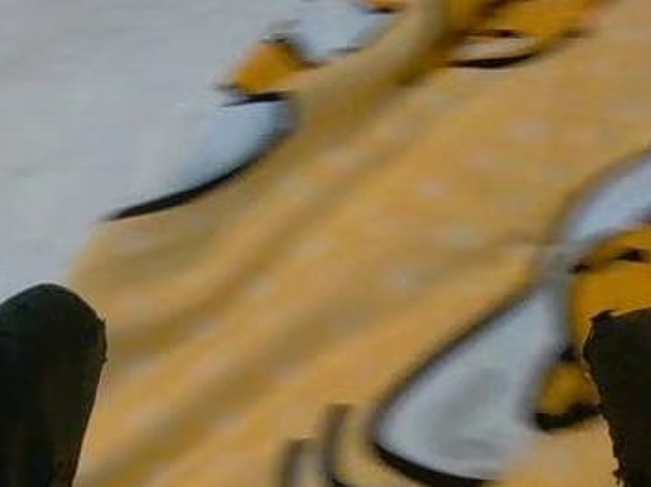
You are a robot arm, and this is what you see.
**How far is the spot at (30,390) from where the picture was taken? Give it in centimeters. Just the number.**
7.9

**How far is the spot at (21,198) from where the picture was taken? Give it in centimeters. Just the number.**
38.7

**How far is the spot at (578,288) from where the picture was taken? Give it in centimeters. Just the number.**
25.7

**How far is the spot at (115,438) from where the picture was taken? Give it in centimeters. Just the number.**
26.5

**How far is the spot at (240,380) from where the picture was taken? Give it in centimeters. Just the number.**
27.5

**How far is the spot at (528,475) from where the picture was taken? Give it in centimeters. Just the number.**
20.9

